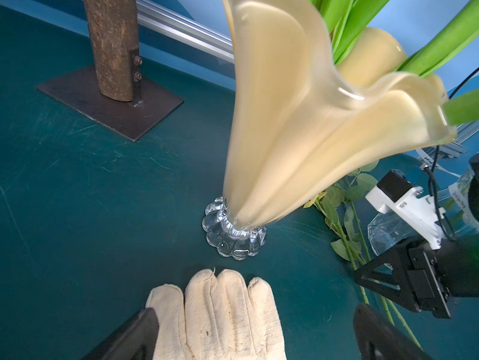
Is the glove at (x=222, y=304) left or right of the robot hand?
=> left
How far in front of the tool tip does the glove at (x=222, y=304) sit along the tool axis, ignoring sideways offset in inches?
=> 2.9
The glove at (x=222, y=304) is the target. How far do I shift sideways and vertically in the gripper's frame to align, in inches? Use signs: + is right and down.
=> [-1.4, 4.0]
